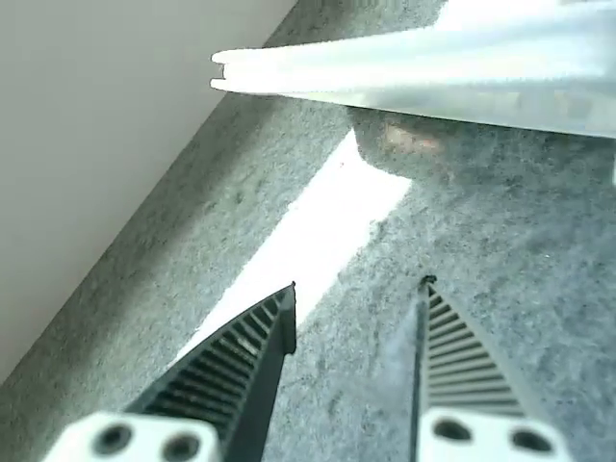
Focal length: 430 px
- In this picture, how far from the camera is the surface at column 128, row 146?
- around 17 inches
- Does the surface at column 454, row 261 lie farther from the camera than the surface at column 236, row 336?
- yep
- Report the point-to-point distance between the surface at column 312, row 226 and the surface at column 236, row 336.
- around 7 inches
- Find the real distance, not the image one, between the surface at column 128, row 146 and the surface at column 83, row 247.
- around 4 inches
